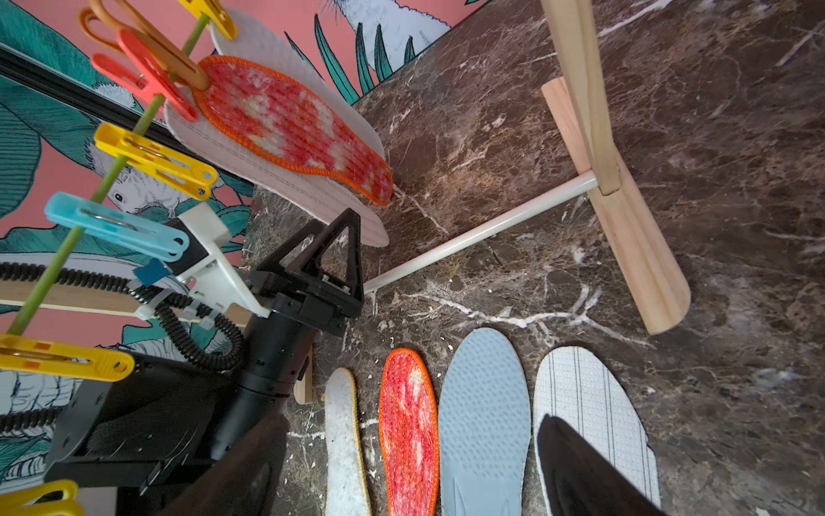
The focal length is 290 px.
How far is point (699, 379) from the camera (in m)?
0.180
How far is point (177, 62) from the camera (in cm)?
17.7
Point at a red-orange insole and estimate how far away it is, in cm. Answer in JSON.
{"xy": [408, 416], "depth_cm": 29.8}
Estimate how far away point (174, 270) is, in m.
0.183
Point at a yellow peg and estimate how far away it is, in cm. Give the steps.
Location: (187, 174)
Endpoints: (148, 174), (162, 145)
Size in the image = √((162 - 148)² + (174 - 145)²) = 32 px
Physical size ≈ 1.9 cm
Depth = focal length × physical size / size in the image = 290 × 1.9 / 32 = 17.2 cm
